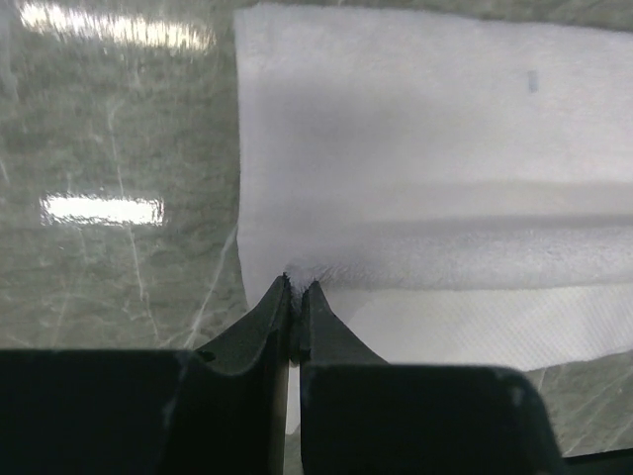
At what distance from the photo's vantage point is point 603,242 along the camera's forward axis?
0.806ft

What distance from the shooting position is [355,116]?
192 mm

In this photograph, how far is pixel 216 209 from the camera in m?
0.20

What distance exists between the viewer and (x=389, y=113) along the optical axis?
19.5cm

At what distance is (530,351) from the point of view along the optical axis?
27.2cm

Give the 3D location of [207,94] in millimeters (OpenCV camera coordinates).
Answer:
(-50, -67, 178)

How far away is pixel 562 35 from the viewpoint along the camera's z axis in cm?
20.5

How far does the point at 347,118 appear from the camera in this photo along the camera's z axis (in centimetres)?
19.2

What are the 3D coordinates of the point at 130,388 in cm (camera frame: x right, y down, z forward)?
(-1.5, 1.2, 3.2)

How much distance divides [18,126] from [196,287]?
0.11 metres

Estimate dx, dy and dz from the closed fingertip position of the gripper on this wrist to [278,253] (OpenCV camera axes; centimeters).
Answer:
(-1.4, -1.0, 5.6)

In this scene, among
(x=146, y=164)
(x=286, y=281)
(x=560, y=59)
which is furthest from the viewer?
(x=560, y=59)

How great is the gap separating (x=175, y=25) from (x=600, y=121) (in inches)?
9.21

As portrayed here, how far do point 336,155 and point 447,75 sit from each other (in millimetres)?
69

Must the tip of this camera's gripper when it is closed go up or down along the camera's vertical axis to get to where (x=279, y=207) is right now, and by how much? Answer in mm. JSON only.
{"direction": "up", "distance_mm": 35}

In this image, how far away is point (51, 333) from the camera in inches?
7.86

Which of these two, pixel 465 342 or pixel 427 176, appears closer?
pixel 427 176

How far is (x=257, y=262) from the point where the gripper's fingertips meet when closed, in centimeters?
6.5

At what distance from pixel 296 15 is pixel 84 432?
0.608 ft

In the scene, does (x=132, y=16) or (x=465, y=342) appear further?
(x=465, y=342)

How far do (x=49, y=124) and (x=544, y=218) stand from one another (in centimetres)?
26.8

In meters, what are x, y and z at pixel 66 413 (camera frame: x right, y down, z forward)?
(-0.020, 0.014, 0.031)

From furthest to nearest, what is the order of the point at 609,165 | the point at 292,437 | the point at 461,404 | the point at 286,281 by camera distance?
the point at 609,165
the point at 286,281
the point at 292,437
the point at 461,404

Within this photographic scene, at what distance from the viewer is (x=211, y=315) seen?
0.713 feet

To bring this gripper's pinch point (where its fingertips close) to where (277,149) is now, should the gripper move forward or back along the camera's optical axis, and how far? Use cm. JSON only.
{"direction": "forward", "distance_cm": 4.2}

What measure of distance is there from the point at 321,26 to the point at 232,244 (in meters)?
0.12

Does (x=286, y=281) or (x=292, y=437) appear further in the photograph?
(x=286, y=281)
